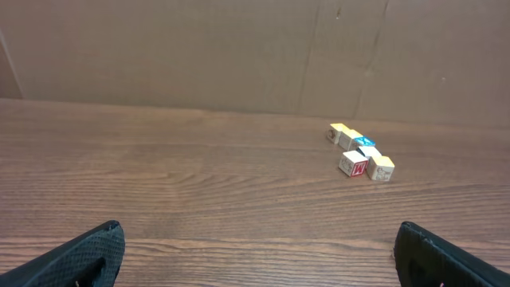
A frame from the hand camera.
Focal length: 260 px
Q: Distance of the white block at (381, 167) from the gripper fingertips? Roughly is fine.
A: 0.37m
Q: What advance is still needed to bring the fingertips level with the pale block at (353, 163)? Roughly is fine.
A: 0.29m
Q: What lateral offset separates the pale block at (353, 163) from the gripper's fingertips? Roughly is fine.
A: 0.16m right
